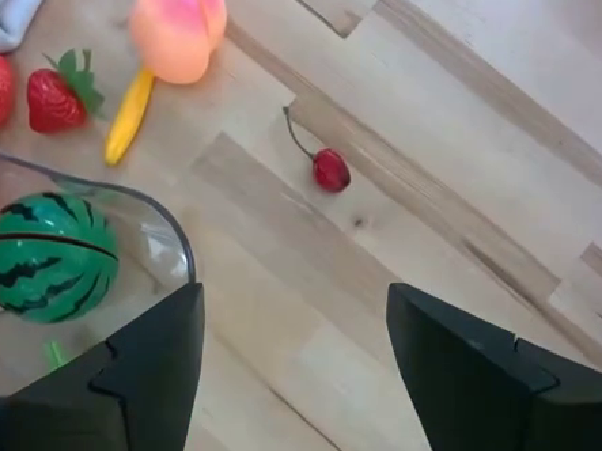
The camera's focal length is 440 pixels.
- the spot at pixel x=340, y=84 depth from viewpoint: 26 centimeters
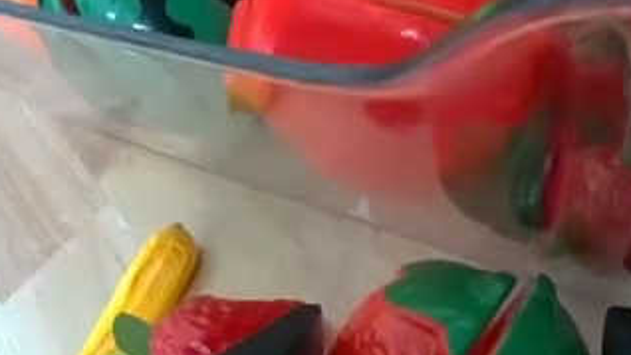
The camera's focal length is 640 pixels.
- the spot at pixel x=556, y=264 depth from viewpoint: 13 centimeters
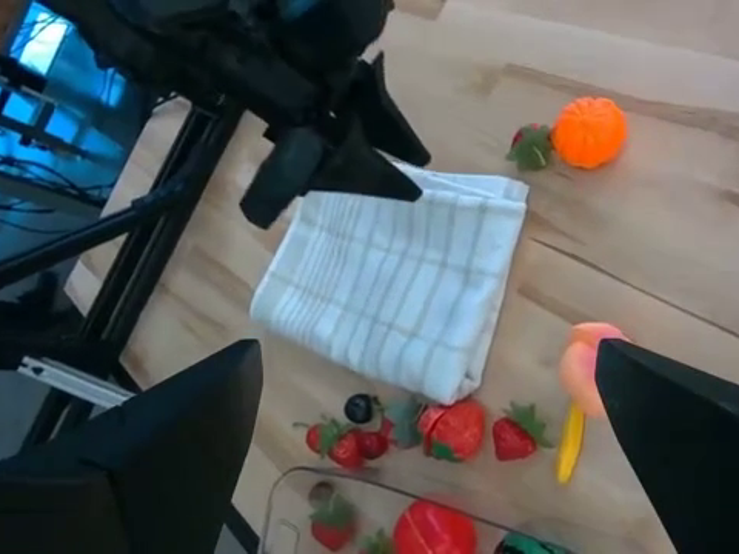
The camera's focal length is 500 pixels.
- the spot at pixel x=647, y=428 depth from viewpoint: 9 centimeters
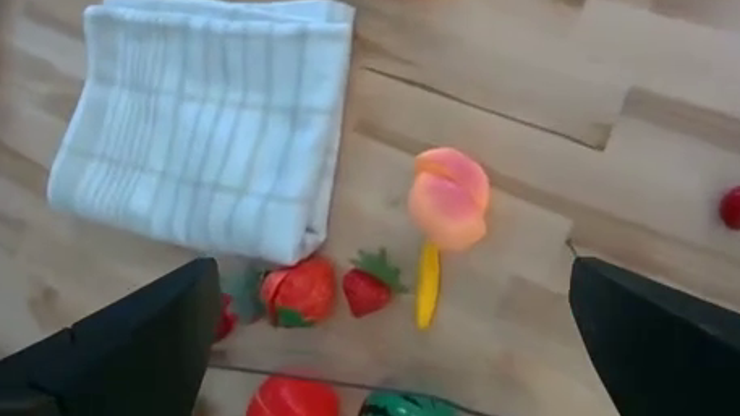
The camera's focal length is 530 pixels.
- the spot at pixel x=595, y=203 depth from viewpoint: 32 centimeters
